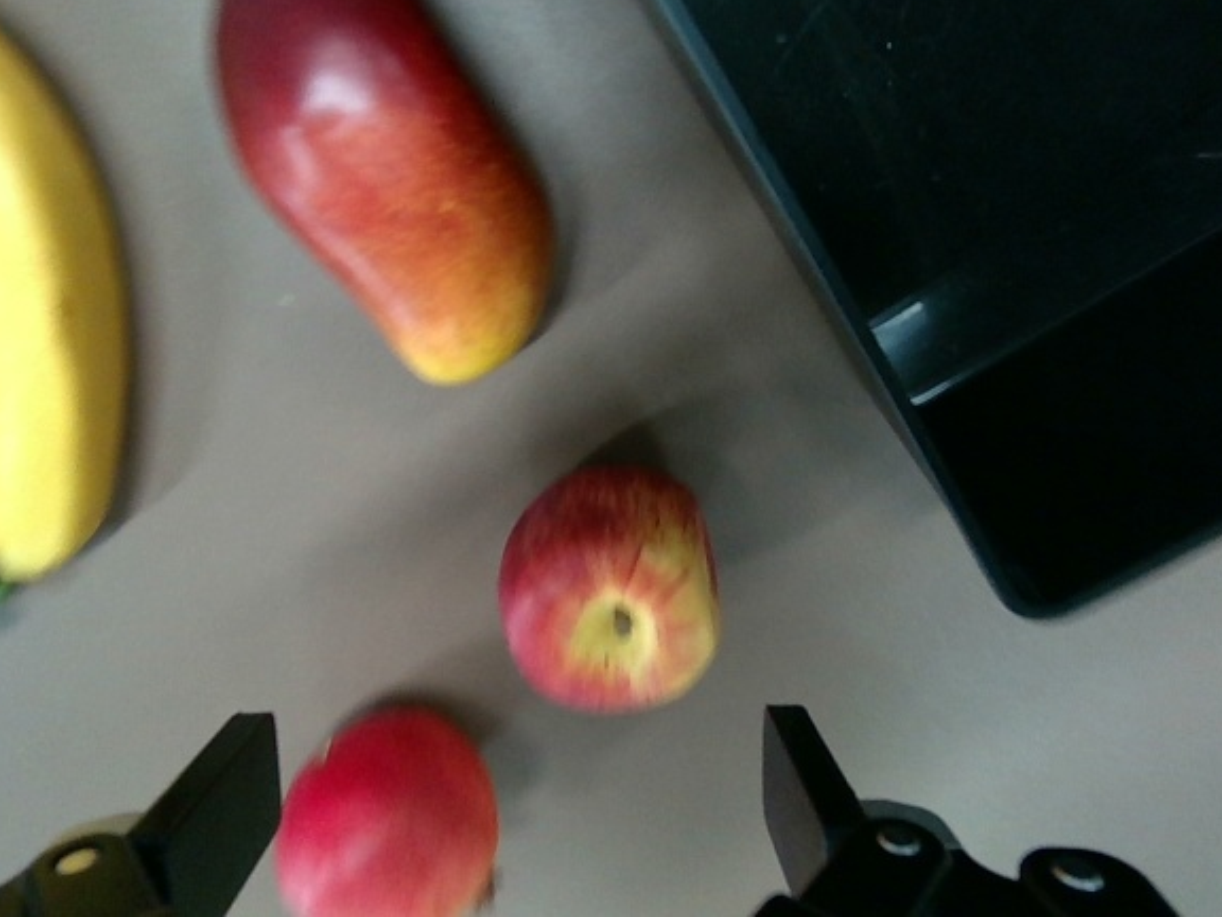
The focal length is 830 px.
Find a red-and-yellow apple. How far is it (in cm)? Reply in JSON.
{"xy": [609, 589], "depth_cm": 23.1}
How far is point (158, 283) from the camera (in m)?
0.256
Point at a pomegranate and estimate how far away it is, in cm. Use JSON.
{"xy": [387, 841], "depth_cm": 26.6}
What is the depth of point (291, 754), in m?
0.328
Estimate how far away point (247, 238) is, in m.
0.251
